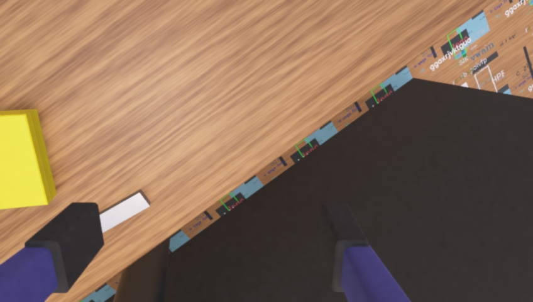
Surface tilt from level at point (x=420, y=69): 0 degrees
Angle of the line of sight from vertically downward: 22 degrees
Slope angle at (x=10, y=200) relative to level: 0 degrees
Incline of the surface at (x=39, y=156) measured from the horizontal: 90 degrees
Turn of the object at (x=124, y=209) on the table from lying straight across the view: 27 degrees
